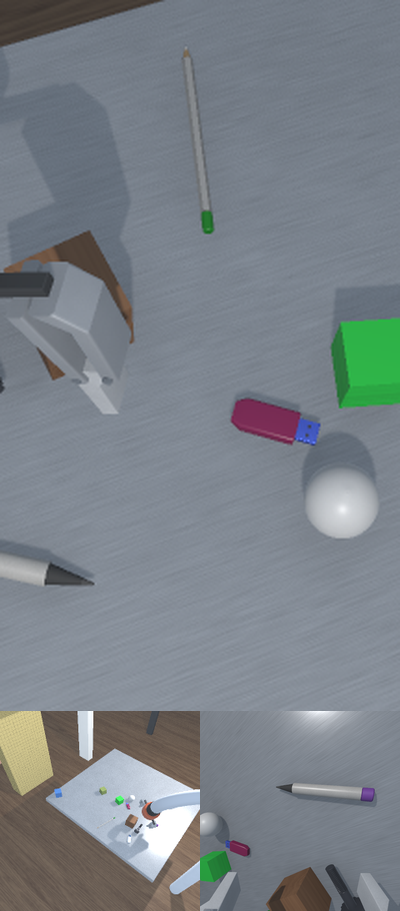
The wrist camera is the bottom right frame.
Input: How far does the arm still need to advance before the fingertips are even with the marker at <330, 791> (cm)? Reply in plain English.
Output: In the gripper's forward direction, the gap from the tips to the marker at <330, 791> measures 5.3 centimetres.
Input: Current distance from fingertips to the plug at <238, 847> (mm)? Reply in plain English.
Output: The distance from the fingertips to the plug at <238, 847> is 142 millimetres.
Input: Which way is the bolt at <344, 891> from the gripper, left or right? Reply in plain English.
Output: With the gripper as reference, the bolt at <344, 891> sits to the right.
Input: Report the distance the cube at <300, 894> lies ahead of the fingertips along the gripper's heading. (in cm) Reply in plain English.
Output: The axial distance from the jaws to the cube at <300, 894> is 1.7 centimetres.
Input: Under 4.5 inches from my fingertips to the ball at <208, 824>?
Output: no
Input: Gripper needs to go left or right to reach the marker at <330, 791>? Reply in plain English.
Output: Relative to the gripper, the marker at <330, 791> is on the right.
